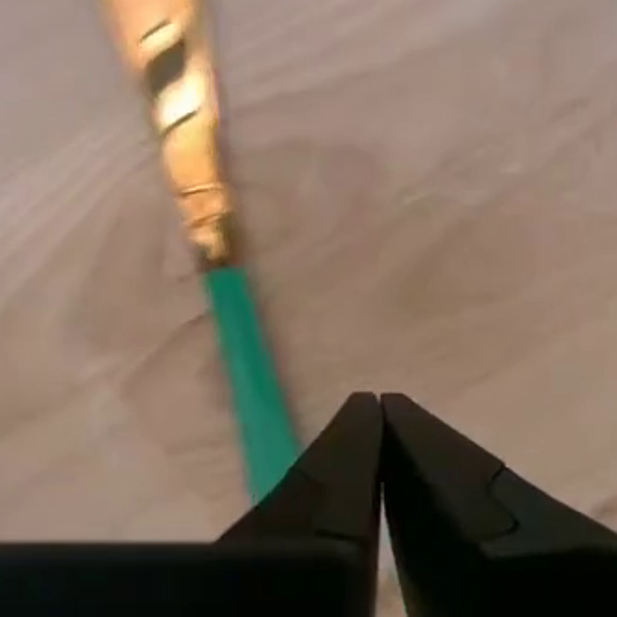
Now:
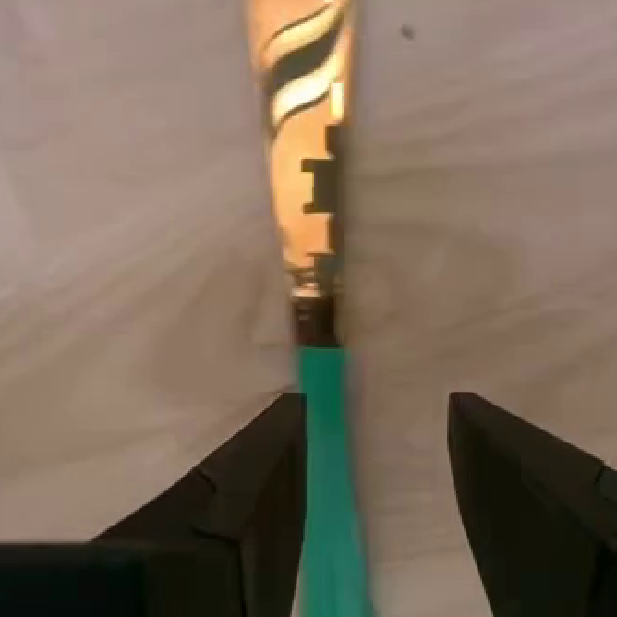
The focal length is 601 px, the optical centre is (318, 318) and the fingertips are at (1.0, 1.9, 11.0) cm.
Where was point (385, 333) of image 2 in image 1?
[281, 248]
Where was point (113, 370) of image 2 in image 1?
[42, 329]
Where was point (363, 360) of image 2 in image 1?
[267, 275]
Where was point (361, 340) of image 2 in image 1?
[261, 258]
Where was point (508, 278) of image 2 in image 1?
[377, 178]
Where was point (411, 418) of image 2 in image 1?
[319, 319]
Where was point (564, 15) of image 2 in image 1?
out of view
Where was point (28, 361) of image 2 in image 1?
out of view
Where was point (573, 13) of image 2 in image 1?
out of view
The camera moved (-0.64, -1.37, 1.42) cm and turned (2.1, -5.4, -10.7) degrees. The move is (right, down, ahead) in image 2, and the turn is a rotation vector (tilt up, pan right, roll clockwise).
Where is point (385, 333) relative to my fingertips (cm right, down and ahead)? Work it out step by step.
In image 1: (281, 248)
Lens distortion: small
Without the rotation = (281, 248) rotated by (-2.1, 5.4, 10.7) degrees = (349, 270)
Parallax in y = 270 − 333 = -63 px
Pixels from centre = 270 − 318 = -48 px
Depth = (focal length × move down − pixels from centre × move ahead) ÷ parallax = (601 × (-1.37) − (-48) × 1.42) ÷ (-63) = (-823.37 − (-68.16)) ÷ (-63) = -755.21 ÷ (-63) = 12.0 cm
Right of the camera = (x − centre x) × depth ÷ focal length = (385 − 318) × 12.0 ÷ 601 = 1.3 cm
Down from the camera = (y − centre y) × depth ÷ focal length = (333 − 318) × 12.0 ÷ 601 = 0.3 cm
From the fingertips = (right, down, depth) − fingertips = (1.3, 0.3, 12.0) − (1.0, 1.9, 11.0) = (0.3, -1.6, 1.0) cm
Between the fingers? no
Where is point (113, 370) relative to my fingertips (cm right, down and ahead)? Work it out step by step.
In image 1: (42, 329)
Lens distortion: small
Without the rotation = (42, 329) rotated by (-2.1, 5.4, 10.7) degrees = (108, 306)
Parallax in y = 306 − 370 = -64 px
Pixels from centre = 306 − 318 = -12 px
Depth = (focal length × move down − pixels from centre × move ahead) ÷ parallax = (601 × (-1.37) − (-12) × 1.42) ÷ (-64) = (-823.37 − (-17.04)) ÷ (-64) = -806.33 ÷ (-64) = 12.6 cm
Right of the camera = (x − centre x) × depth ÷ focal length = (113 − 318) × 12.6 ÷ 601 = -4.3 cm
Down from the camera = (y − centre y) × depth ÷ focal length = (370 − 318) × 12.6 ÷ 601 = 1.1 cm
From the fingertips = (right, down, depth) − fingertips = (-4.3, 1.1, 12.6) − (1.0, 1.9, 11.0) = (-5.3, -0.8, 1.6) cm
Between the fingers? no
